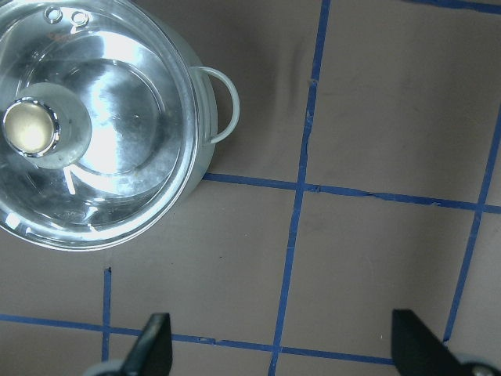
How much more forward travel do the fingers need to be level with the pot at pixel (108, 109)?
9.8 inches
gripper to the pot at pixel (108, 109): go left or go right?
left
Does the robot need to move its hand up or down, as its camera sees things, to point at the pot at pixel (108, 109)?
up
